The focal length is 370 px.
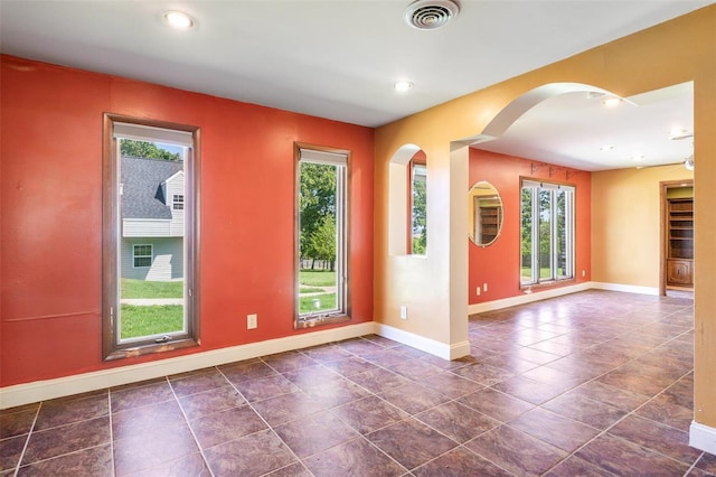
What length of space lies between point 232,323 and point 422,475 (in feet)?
7.36

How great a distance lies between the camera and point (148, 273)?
10.6 ft

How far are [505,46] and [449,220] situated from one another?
1574 mm

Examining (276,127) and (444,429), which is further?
(276,127)

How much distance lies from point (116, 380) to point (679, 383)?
450cm

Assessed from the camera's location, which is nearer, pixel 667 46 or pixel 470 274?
pixel 667 46

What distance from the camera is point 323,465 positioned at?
1.96 metres

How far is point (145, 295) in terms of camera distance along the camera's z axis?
3.23 meters

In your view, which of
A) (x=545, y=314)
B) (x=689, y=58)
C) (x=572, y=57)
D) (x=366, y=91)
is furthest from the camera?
(x=545, y=314)

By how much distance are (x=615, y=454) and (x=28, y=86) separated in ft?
14.5

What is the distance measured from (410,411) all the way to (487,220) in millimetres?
3984

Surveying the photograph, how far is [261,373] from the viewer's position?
3209 millimetres

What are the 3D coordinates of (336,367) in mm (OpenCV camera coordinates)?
(-196, 1162, 3340)

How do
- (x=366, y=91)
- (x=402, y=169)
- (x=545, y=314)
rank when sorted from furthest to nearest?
(x=545, y=314), (x=402, y=169), (x=366, y=91)

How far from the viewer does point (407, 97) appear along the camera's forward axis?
3.41 meters

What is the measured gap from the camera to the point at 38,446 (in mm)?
2127

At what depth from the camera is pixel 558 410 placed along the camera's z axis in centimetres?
255

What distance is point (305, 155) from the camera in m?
3.97

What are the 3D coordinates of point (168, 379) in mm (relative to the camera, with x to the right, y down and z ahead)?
(-1570, 1163, 3076)

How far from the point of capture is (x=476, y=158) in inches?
220

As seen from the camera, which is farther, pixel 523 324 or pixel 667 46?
pixel 523 324

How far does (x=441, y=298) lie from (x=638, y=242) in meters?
5.89

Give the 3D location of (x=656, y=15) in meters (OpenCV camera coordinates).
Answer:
(1.63, -1.22, 2.04)
